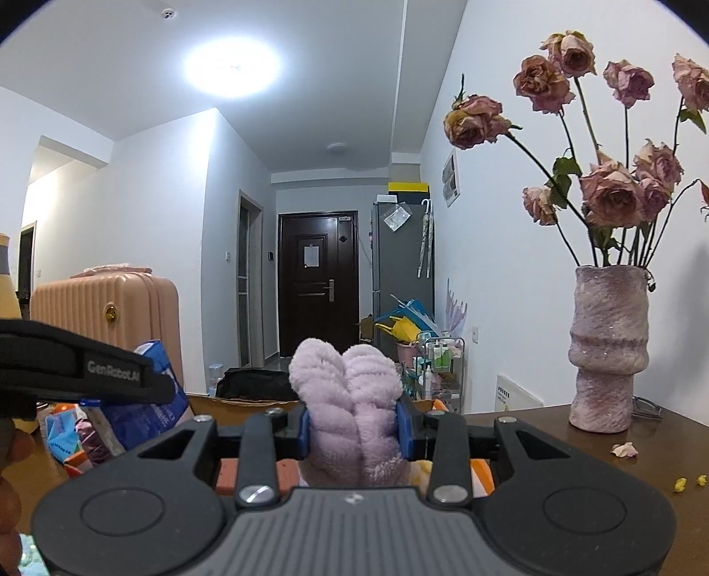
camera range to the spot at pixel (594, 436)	0.36 m
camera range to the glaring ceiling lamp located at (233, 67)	1.88 m
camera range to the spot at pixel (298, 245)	4.76 m
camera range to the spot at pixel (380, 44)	1.77 m
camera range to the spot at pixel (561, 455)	0.06 m
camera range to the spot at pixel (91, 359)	0.09 m
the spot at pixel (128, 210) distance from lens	2.53 m
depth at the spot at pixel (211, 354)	2.76 m
